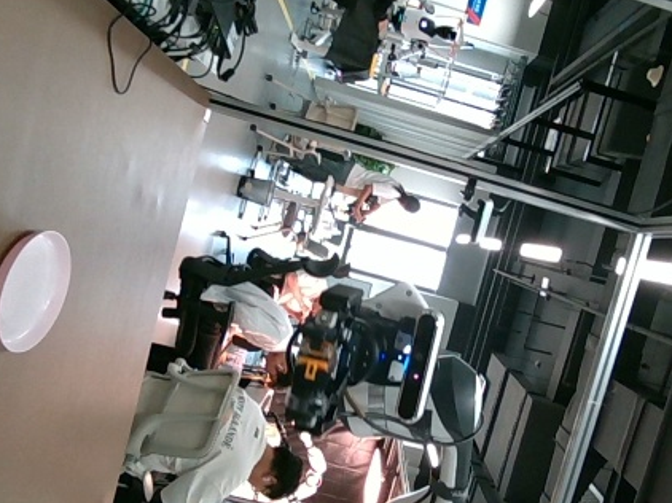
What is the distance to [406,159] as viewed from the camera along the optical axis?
1.555 m

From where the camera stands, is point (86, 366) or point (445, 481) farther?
point (86, 366)

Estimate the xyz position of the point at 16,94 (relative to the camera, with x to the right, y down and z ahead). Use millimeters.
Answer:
(-392, -192, 809)

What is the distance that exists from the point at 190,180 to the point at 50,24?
0.778 metres

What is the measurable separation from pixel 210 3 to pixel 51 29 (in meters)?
0.486

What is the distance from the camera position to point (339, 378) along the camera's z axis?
21.81 inches

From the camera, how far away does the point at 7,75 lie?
2.569 feet

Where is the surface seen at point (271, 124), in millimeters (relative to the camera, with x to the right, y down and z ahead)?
(-155, -309, 1562)

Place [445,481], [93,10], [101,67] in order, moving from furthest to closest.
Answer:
[101,67]
[93,10]
[445,481]

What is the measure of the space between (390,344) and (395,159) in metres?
1.011

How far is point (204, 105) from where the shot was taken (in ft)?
5.104

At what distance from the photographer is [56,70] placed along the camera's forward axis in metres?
0.883

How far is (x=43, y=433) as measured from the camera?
3.705 feet

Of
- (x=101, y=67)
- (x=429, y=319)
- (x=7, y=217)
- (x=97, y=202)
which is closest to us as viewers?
(x=429, y=319)

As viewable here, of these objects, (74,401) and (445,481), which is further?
(74,401)

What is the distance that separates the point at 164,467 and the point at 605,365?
1.683 m

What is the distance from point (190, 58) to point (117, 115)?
405mm

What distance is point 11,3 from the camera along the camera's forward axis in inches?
30.02

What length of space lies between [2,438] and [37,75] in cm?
55.3

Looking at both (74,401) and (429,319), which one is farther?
(74,401)

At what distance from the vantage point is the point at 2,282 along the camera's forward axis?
0.863m

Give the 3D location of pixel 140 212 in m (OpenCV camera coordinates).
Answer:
(-0.403, -0.079, 1.331)

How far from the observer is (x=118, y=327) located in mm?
1371
